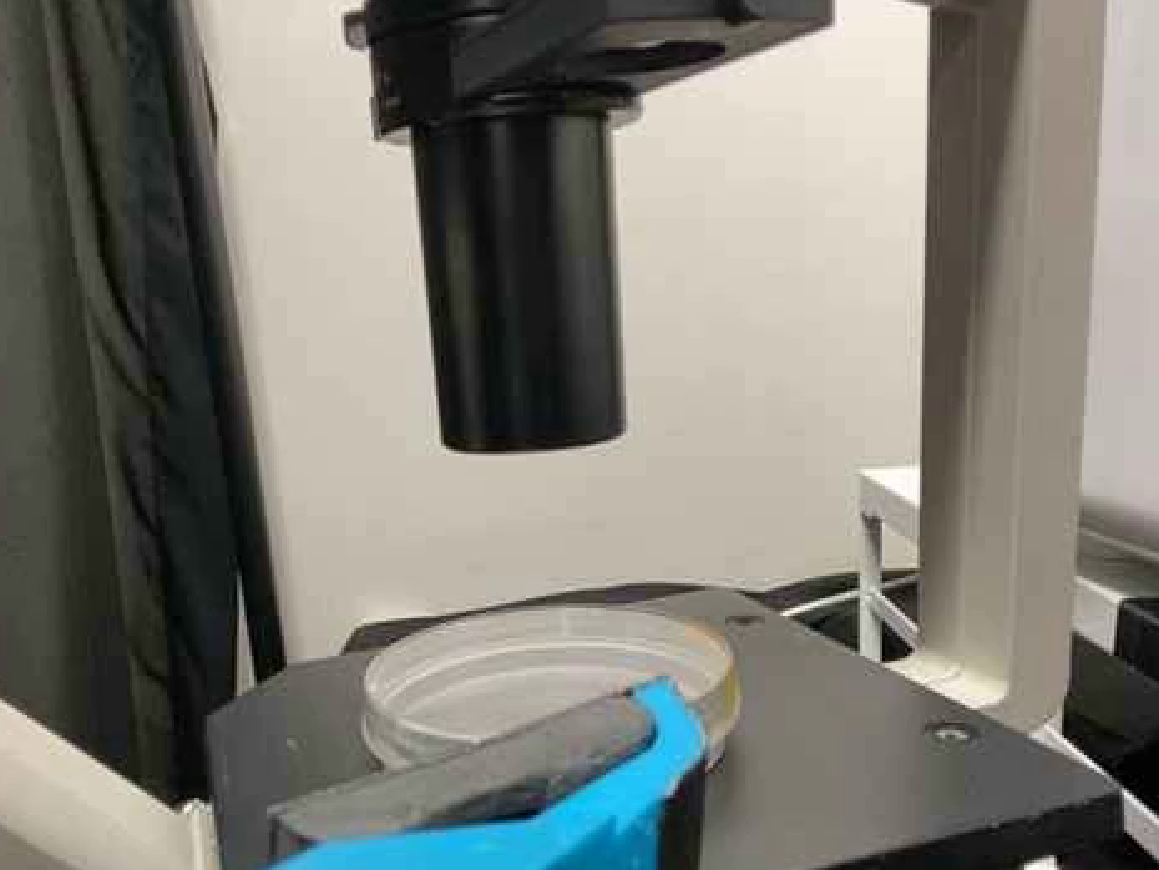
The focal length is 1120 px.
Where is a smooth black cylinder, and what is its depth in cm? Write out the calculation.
Location: (512, 183)
Edges: (510, 114), (528, 450)
Size in the image = sqrt((528 - 510)^2 + (450 - 114)^2) = 336 px
Actual size ≈ 6.5 cm
Depth = focal length * actual size / size in the image = 1120 * 6.5 / 336 = 21.7 cm
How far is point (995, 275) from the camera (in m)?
0.283
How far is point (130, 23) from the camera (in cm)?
86.0
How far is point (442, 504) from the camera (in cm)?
101.0
